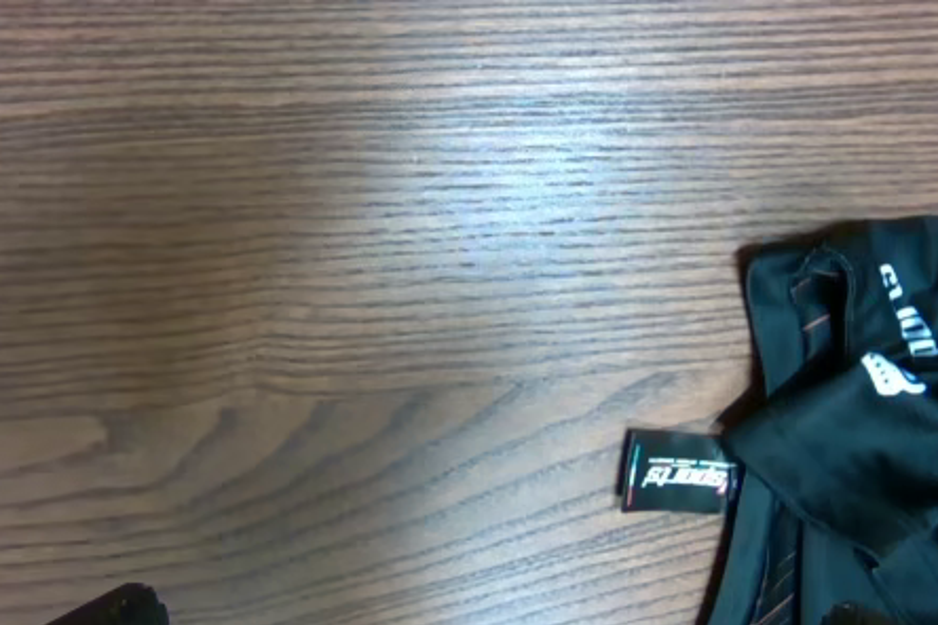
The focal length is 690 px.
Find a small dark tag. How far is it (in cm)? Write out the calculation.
Pixel: (683, 476)
Opposite edges: (624, 469), (740, 473)
Size in the image = sqrt((740 - 624)^2 + (473 - 469)^2) = 116 px
Actual size ≈ 4.4 cm
Distance from the camera = focal length * actual size / size in the image = 690 * 4.4 / 116 = 26.2 cm
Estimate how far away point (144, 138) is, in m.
0.197
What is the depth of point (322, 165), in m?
0.206
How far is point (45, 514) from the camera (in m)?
0.218
